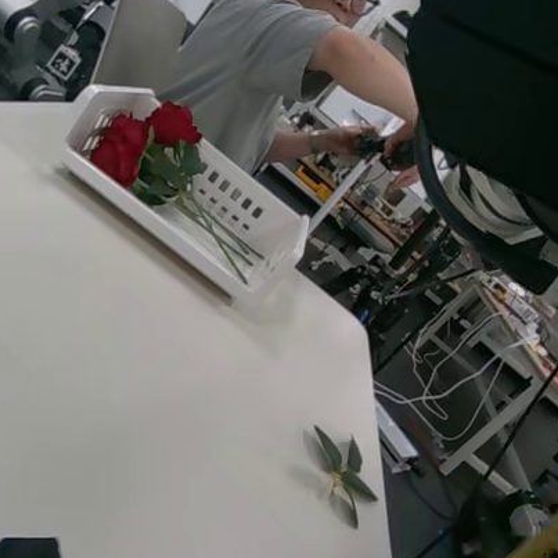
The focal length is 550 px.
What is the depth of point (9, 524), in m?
0.323
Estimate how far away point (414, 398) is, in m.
3.327
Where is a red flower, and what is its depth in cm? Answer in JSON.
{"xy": [171, 123], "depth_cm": 83.7}
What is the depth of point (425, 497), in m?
2.460
